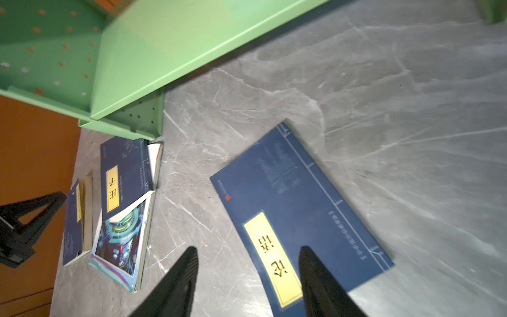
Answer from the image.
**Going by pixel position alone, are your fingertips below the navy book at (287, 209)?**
yes

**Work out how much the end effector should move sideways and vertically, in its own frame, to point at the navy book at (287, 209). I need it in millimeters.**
52 mm to the right, 70 mm down

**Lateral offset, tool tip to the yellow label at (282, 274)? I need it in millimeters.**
43 mm to the right

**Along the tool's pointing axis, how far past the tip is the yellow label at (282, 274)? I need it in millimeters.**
64 mm

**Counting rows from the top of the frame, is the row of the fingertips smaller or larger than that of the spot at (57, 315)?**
smaller

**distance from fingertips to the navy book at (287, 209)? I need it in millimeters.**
138 mm

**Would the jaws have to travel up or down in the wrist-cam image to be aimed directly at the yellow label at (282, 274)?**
down

